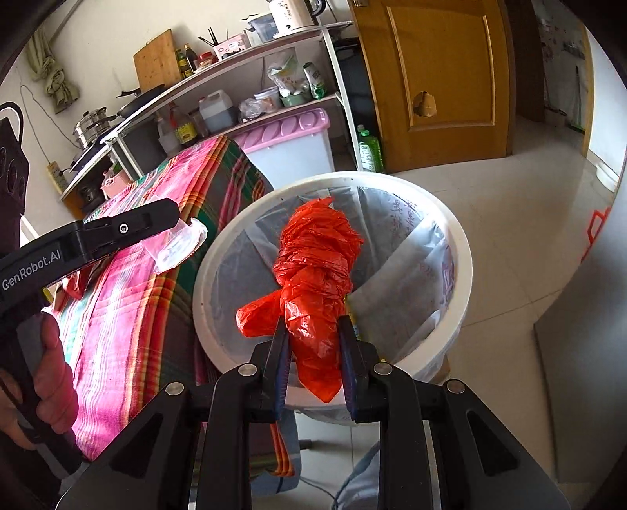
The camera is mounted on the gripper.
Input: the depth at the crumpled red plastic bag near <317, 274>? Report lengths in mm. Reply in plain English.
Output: The distance between the lens and the crumpled red plastic bag near <317, 274> is 120 mm.
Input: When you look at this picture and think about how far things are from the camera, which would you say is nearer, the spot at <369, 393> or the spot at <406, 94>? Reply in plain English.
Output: In the comparison between the spot at <369, 393> and the spot at <406, 94>, the closer to the camera is the spot at <369, 393>.
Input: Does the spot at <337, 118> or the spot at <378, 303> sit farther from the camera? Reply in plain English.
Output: Comparing how far the spot at <337, 118> and the spot at <378, 303> are from the camera, the farther is the spot at <337, 118>.
